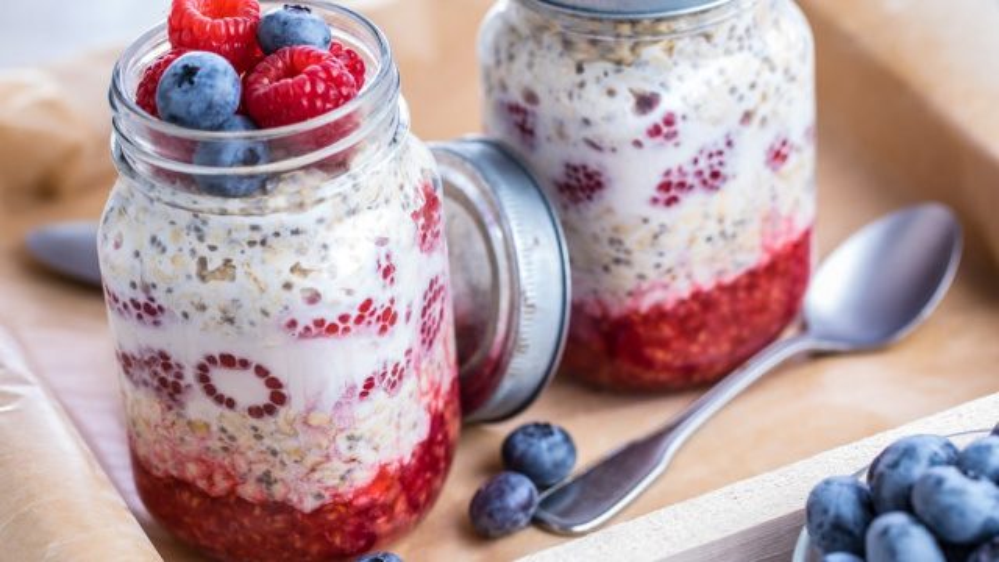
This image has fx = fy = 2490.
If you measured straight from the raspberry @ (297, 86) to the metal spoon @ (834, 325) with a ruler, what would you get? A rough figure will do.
The distance is about 183 millimetres.
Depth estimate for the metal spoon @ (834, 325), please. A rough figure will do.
The metal spoon @ (834, 325) sits about 619 millimetres away.
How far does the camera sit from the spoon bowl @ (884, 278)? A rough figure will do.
628 millimetres or so.
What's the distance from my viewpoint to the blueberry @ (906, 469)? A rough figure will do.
460 millimetres.
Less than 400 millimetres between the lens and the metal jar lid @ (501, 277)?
no
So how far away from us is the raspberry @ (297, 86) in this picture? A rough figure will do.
About 493 millimetres from the camera.
